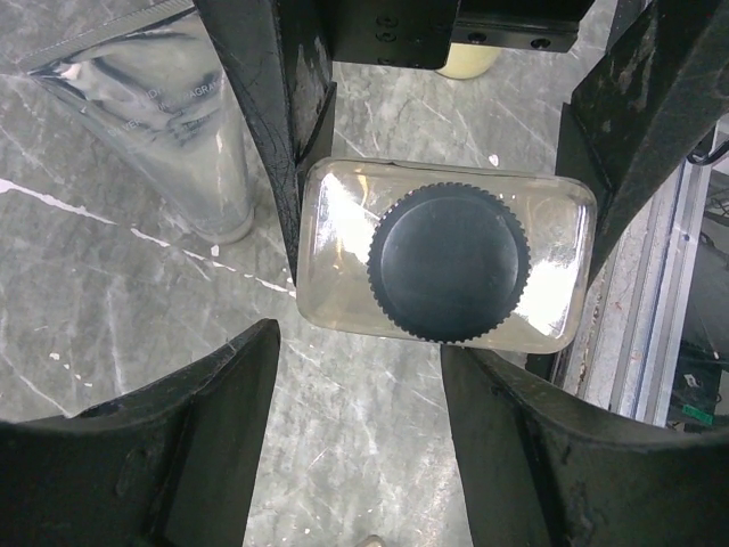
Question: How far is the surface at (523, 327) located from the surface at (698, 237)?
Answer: 38.7 centimeters

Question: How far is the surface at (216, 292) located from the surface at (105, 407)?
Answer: 25.7 centimeters

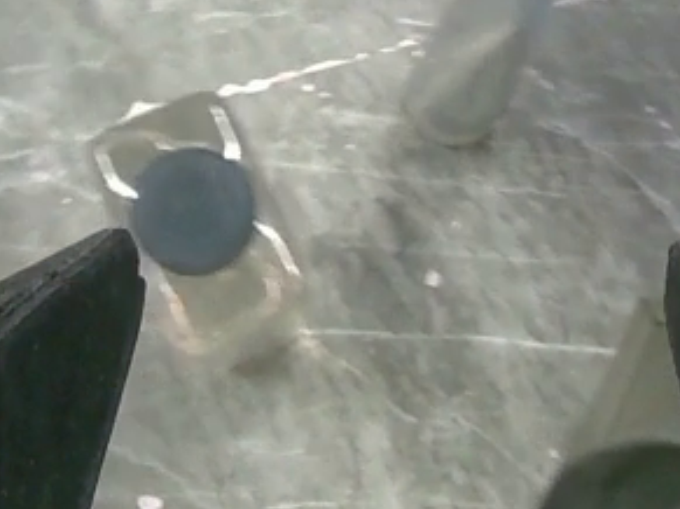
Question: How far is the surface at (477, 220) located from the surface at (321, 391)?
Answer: 11.0 centimeters

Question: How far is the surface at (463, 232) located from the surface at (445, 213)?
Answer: 1.3 centimeters

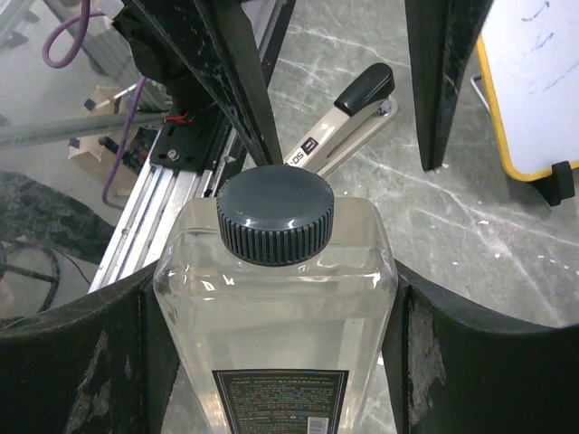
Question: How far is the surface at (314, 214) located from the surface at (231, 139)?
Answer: 34.7 centimeters

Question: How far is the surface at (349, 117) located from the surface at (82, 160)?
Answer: 117.2 centimeters

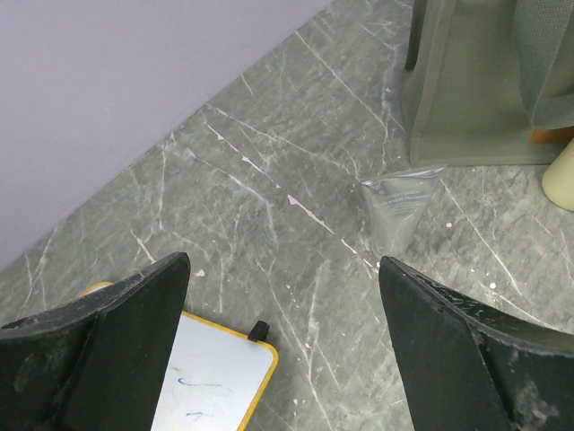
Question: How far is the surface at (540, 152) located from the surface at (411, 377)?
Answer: 51.5 centimeters

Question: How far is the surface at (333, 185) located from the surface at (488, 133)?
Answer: 22.3 centimeters

